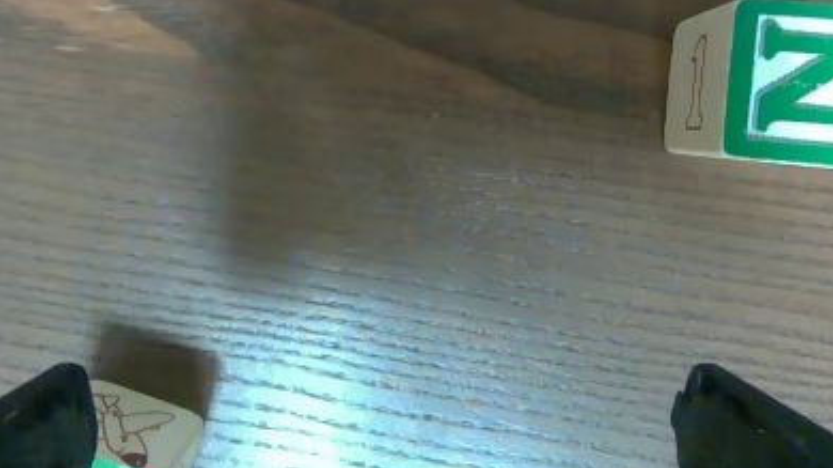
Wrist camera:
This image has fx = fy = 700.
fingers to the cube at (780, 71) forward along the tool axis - 5 cm
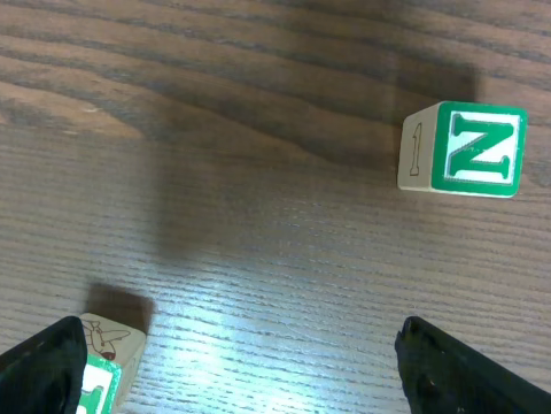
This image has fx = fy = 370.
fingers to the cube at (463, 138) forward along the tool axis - 5 cm
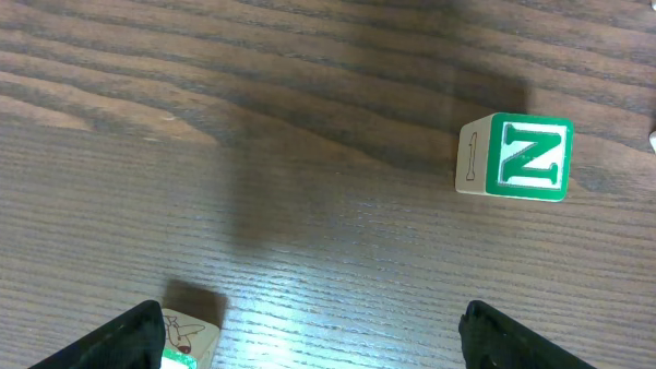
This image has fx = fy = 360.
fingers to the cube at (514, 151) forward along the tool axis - 5 cm
